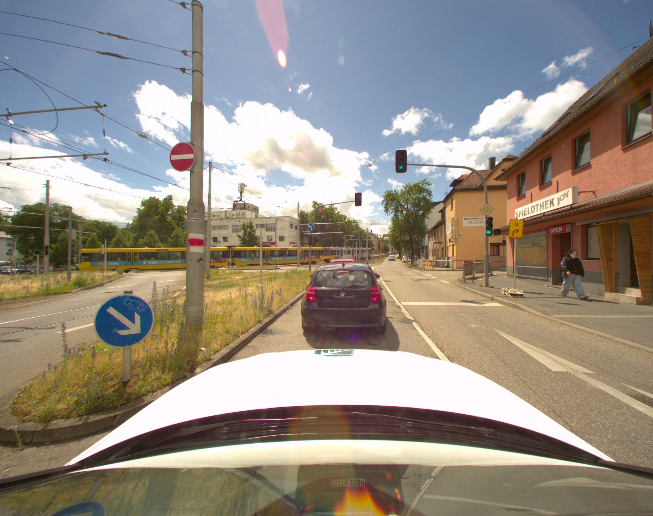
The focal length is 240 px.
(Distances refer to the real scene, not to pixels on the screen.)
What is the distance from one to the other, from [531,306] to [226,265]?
126ft

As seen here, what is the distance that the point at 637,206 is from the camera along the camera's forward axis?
698 centimetres

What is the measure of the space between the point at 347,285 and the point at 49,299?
12561 mm

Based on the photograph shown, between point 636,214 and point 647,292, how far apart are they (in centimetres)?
229

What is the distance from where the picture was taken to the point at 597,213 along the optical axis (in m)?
8.14

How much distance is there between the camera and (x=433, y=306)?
7.54 metres

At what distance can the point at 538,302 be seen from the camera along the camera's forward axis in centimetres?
741

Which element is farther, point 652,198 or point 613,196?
point 613,196

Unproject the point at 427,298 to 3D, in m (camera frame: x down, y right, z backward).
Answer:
(1.52, 3.54, -8.93)

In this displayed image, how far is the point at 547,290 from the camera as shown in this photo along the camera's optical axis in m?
9.81

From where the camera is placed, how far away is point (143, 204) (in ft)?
226

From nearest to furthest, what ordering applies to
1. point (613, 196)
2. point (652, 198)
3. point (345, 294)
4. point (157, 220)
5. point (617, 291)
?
point (345, 294) → point (652, 198) → point (613, 196) → point (617, 291) → point (157, 220)

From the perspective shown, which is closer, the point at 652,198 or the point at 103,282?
the point at 652,198

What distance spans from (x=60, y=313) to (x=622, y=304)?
53.4 ft

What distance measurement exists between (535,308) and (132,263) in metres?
43.3

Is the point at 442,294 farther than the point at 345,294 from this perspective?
Yes

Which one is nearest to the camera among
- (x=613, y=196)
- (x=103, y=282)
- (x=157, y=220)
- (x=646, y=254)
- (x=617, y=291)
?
(x=646, y=254)

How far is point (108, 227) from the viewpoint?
80.0 m

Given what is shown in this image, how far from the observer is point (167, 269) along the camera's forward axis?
118ft

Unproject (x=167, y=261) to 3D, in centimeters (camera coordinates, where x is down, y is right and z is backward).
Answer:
(67, -2389, -3564)

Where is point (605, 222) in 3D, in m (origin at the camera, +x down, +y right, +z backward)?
(-1.07, 8.83, -7.86)

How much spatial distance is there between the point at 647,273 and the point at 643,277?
0.42 feet

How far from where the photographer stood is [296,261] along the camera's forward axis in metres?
46.4
